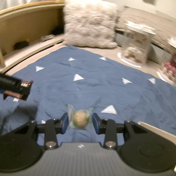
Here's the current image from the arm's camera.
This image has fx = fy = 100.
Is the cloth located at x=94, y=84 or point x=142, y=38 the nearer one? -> The cloth located at x=94, y=84
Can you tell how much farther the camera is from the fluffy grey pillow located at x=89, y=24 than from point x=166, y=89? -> 7.3 inches
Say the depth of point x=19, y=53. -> 19.0 inches
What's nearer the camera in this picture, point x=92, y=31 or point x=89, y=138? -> Point x=89, y=138
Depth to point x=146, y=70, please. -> 20.0 inches
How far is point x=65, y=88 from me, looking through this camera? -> 12.9 inches
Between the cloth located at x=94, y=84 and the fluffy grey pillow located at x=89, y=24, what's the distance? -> 16.2 inches
